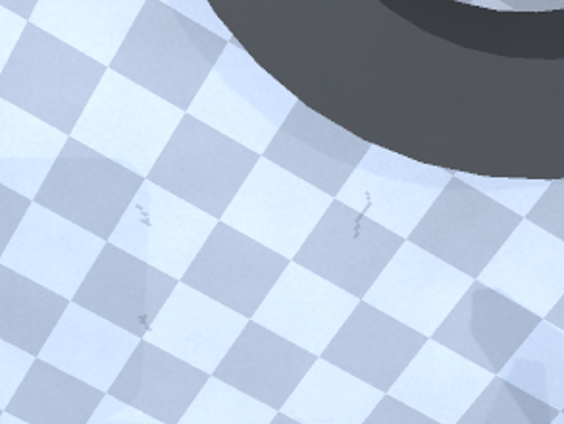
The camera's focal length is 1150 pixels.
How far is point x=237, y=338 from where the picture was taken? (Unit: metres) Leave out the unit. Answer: 0.226
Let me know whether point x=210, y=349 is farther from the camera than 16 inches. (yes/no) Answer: no
